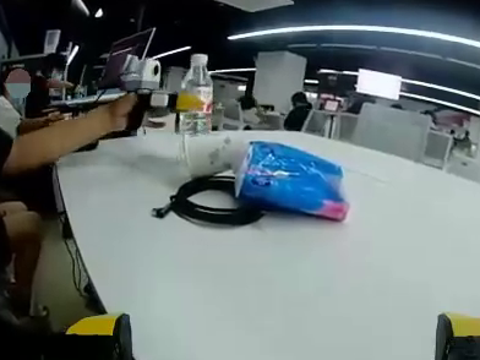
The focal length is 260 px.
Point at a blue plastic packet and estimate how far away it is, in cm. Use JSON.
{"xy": [281, 176], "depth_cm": 30.3}
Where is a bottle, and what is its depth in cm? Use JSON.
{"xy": [196, 97], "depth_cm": 42.5}
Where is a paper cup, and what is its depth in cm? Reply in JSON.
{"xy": [210, 154], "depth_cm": 35.1}
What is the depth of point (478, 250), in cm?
28.1
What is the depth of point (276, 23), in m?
4.164
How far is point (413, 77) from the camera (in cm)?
453.0
